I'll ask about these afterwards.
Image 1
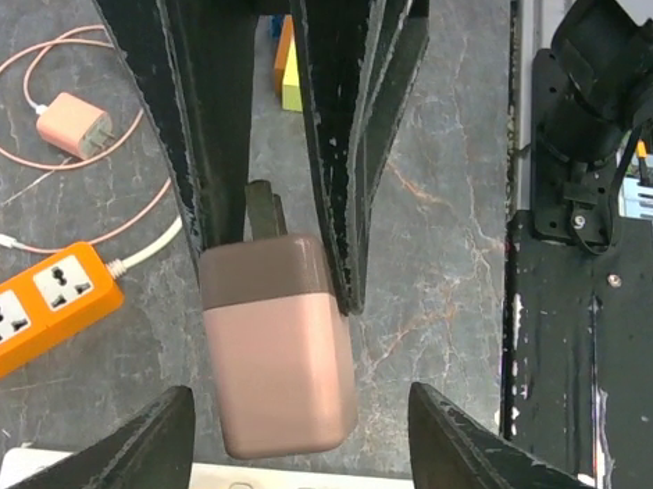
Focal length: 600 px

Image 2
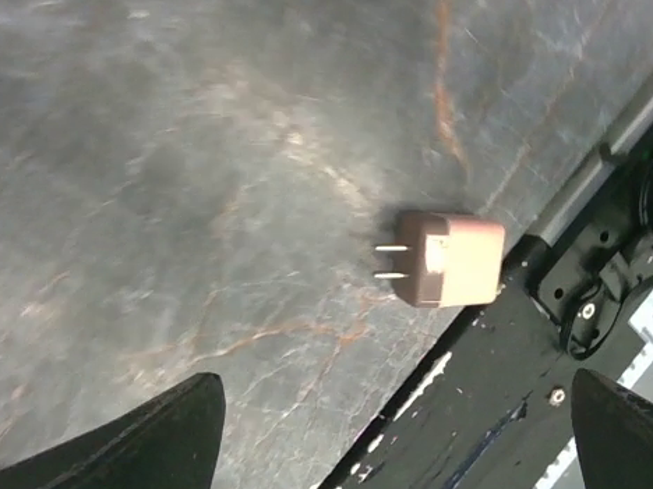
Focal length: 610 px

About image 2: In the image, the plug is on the right.
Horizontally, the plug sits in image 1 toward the left.
